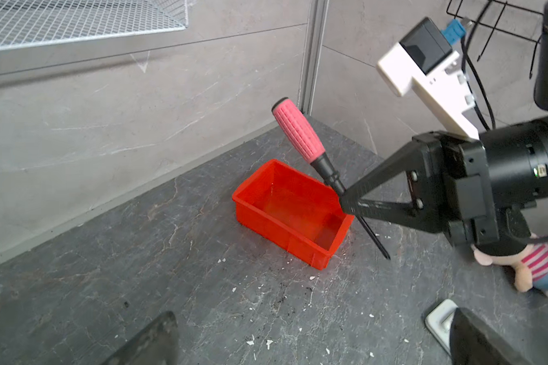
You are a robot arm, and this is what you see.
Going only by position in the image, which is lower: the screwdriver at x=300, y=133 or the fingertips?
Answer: the fingertips
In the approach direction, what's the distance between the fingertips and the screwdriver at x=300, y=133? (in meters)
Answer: 0.155 meters
